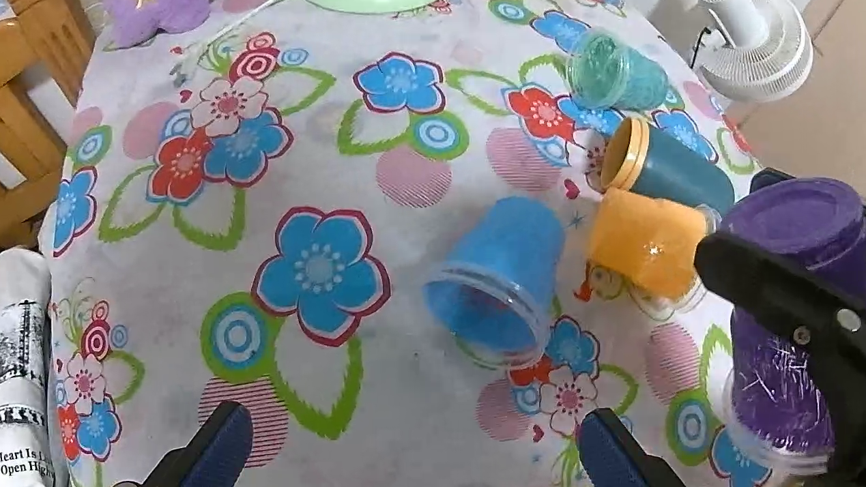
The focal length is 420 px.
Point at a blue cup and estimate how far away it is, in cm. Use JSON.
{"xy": [497, 280], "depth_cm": 19.1}
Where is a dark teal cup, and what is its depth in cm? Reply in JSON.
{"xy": [661, 164], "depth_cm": 25.6}
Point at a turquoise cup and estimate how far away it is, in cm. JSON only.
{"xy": [613, 71], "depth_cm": 28.8}
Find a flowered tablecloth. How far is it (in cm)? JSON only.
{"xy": [307, 426], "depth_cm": 22.9}
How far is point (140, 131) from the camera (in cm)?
29.6
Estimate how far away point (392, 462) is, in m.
0.226
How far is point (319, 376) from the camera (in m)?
0.240
